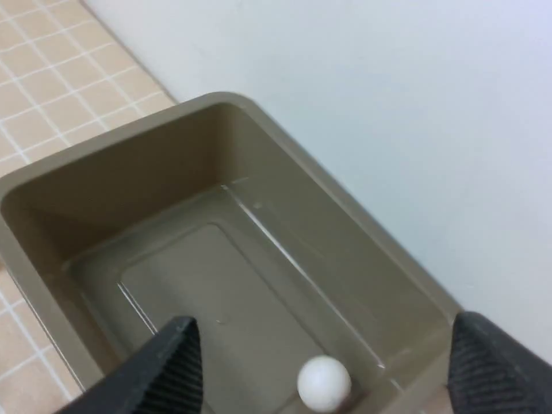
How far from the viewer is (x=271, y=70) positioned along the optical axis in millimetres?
436

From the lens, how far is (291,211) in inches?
18.11

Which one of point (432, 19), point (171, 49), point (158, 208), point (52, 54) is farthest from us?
point (52, 54)

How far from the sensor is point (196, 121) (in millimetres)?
463

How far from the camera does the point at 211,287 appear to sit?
0.455 meters

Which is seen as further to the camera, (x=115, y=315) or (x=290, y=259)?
(x=290, y=259)

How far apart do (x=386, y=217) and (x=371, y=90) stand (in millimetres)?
102

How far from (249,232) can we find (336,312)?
0.111 meters

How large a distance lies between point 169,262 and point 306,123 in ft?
0.557

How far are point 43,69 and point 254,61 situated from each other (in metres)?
0.274

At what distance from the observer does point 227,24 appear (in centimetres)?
45.8

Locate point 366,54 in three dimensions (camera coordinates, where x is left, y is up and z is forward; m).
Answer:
(-0.060, 0.101, 0.345)

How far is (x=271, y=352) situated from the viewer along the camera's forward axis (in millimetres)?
427

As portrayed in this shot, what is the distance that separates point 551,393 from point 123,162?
40.4 cm

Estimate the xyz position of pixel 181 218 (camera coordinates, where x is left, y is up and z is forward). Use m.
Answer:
(0.088, -0.011, 0.495)

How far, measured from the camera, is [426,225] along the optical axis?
14.51 inches

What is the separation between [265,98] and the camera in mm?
461

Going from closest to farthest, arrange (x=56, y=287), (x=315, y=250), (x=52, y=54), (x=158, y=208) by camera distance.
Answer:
1. (x=56, y=287)
2. (x=315, y=250)
3. (x=158, y=208)
4. (x=52, y=54)

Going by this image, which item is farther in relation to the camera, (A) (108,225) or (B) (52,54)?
(B) (52,54)

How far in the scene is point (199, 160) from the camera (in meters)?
0.491

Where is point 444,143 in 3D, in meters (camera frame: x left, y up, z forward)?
(-0.106, 0.040, 0.324)

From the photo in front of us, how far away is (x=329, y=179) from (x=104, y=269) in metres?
0.204

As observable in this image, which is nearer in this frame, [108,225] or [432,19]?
[432,19]
